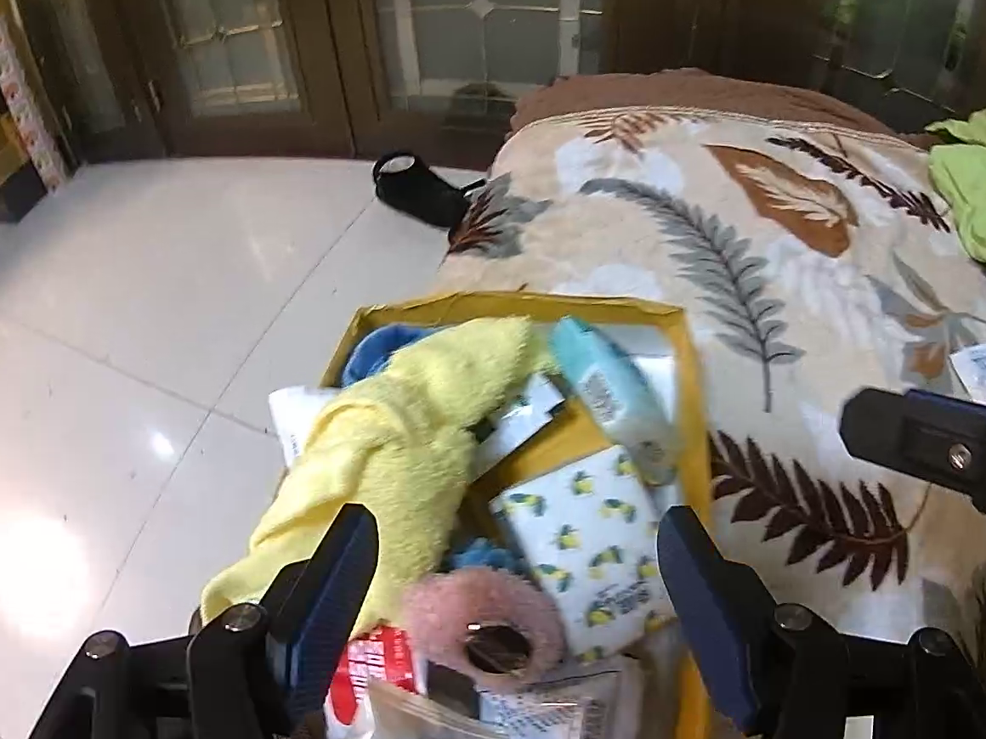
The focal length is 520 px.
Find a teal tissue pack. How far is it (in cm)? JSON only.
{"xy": [609, 388], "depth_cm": 21.3}
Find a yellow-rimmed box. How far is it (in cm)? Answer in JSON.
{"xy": [694, 397], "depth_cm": 23.5}
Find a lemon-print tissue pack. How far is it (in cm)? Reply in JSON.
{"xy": [583, 533], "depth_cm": 18.1}
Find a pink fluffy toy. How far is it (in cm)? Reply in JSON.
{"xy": [481, 609], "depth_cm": 15.7}
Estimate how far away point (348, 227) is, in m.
1.08
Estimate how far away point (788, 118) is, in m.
0.48
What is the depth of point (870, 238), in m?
0.37
